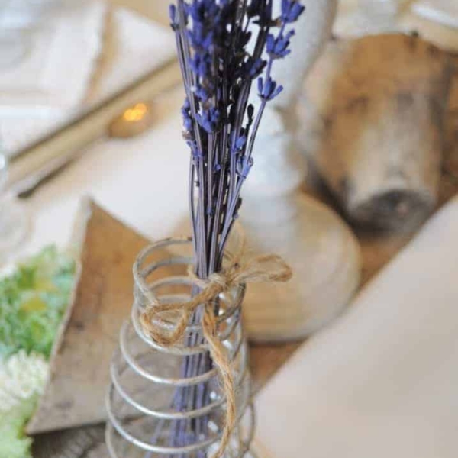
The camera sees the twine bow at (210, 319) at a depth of 17.5 in.
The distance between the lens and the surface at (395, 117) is 26.1 in.
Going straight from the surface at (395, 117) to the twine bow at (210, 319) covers 10.8 in.
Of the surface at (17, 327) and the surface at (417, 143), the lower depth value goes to the surface at (17, 327).
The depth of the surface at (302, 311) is 24.1 in.
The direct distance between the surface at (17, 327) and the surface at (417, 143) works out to 11.2 in.
